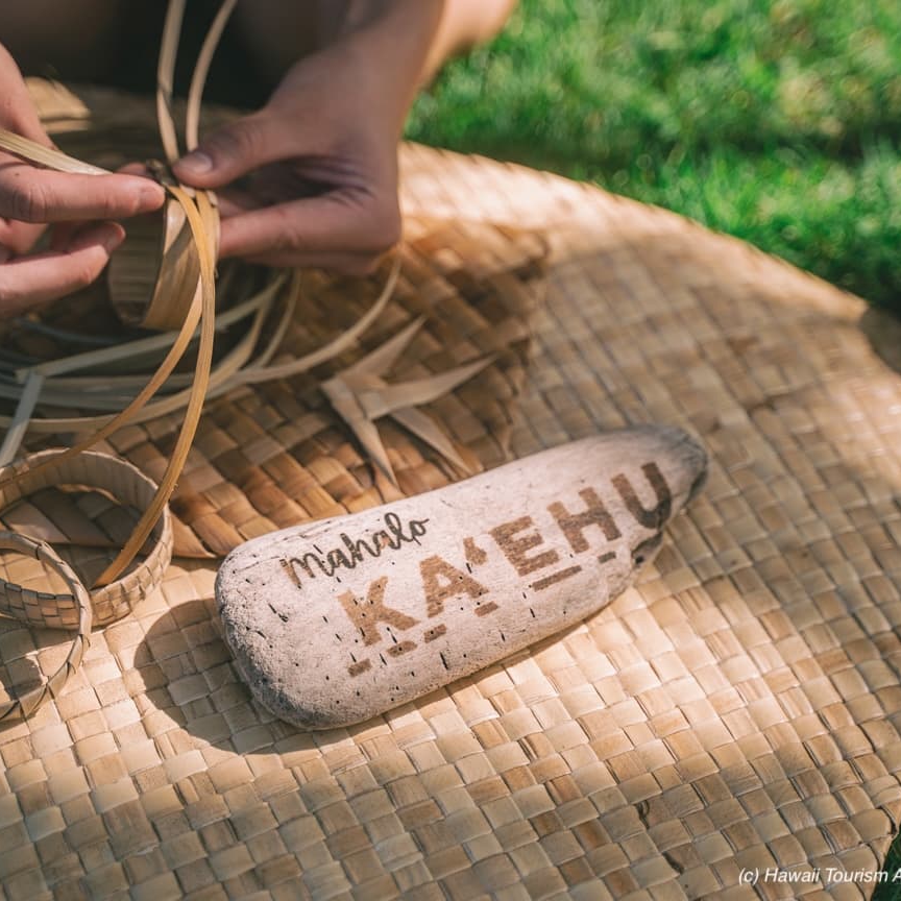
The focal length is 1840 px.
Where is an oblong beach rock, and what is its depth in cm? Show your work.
Position in the image: (447, 573)
Endpoints: (237, 662), (703, 467)
Apparent size = √((703 - 237)² + (662 - 467)²) = 505 px
Actual size ≈ 16.8 cm
Depth = focal length · actual size / apparent size = 1840 · 16.8 / 505 = 61.2 cm
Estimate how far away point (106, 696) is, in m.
0.604
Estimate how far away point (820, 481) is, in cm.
69.5
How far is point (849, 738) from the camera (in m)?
0.624
